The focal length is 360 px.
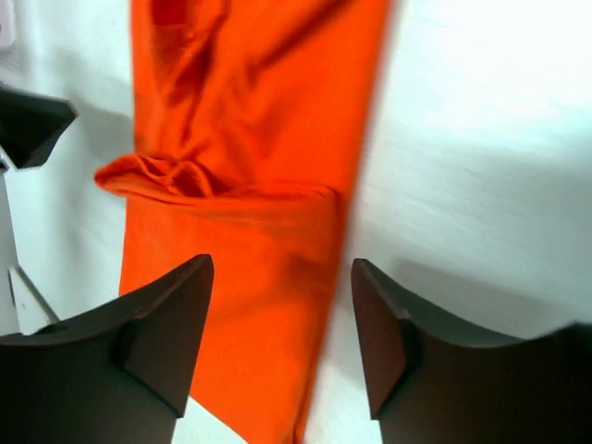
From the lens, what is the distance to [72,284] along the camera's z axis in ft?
1.65

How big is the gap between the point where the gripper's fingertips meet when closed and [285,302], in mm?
68

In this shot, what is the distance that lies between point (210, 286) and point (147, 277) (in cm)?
18.5

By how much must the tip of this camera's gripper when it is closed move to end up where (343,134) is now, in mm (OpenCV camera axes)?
(28, -60, 19)

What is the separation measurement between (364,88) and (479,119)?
0.160ft

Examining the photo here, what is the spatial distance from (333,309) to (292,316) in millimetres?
26

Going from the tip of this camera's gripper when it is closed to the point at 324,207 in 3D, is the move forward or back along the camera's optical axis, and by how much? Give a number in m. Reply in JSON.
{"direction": "forward", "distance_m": 0.029}

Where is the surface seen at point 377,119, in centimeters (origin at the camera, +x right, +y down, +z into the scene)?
(3.7, -4.9, 16.5)

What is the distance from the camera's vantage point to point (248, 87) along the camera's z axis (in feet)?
0.65

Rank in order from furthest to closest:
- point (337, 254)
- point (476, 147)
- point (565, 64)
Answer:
point (337, 254), point (476, 147), point (565, 64)

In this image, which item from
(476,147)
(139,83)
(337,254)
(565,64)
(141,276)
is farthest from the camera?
(141,276)

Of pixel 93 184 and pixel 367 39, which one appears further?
pixel 93 184

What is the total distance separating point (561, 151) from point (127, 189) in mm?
246

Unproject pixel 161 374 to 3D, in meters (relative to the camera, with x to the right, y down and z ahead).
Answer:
(-0.036, 0.039, 0.095)

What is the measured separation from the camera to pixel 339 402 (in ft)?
0.71

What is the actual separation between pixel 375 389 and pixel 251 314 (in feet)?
0.44

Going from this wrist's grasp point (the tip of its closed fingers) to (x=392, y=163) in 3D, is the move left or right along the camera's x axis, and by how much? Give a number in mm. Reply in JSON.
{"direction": "right", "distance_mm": 50}

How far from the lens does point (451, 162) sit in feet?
0.49

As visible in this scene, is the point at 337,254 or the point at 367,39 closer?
the point at 367,39

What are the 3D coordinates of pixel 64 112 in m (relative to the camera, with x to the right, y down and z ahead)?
(-0.194, -0.096, 0.300)

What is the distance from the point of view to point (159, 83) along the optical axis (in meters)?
0.23

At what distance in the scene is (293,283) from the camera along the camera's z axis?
0.20 metres

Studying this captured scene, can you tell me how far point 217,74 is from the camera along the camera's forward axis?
0.689 ft

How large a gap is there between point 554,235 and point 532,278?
0.02 meters

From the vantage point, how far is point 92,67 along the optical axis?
1.096 ft

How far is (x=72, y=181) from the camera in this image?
418 millimetres

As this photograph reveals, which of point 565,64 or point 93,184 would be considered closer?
point 565,64
